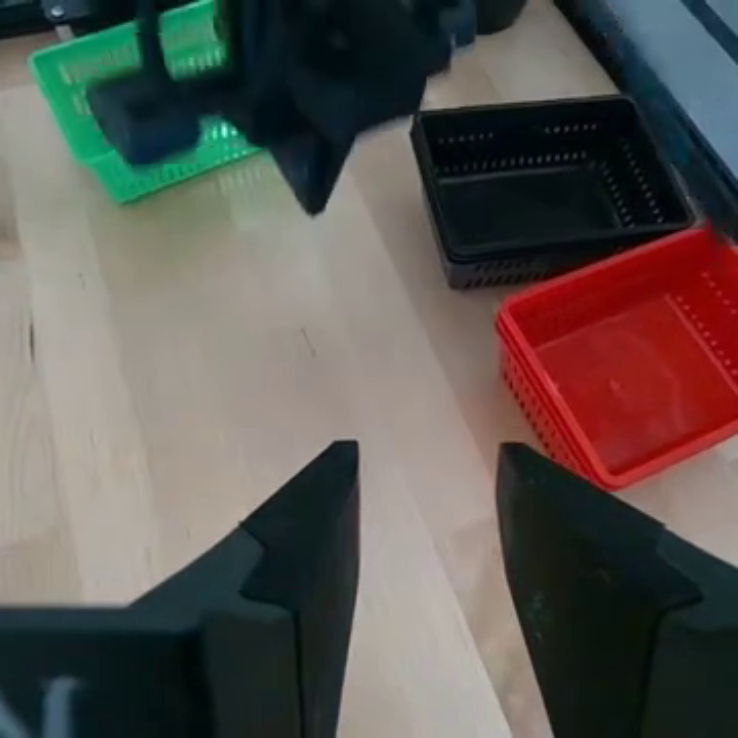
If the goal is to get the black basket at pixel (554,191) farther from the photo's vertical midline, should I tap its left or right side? left
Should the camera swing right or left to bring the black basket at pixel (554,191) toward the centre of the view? right
